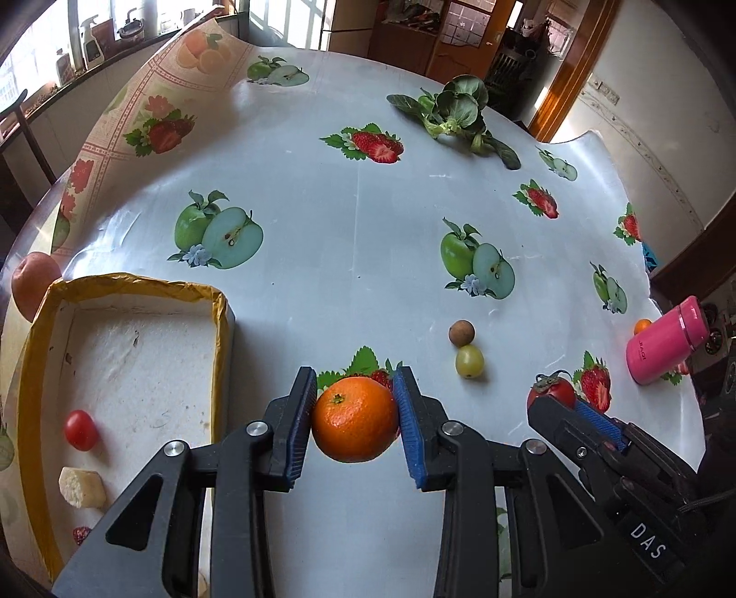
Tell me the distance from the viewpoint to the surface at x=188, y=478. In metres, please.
0.059 metres
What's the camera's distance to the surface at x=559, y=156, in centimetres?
40.0 centimetres
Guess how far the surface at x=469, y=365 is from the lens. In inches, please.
7.9 inches
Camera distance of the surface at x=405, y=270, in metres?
0.245 metres
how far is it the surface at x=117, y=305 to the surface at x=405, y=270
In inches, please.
10.1 inches
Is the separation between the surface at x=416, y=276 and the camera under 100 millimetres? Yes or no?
No
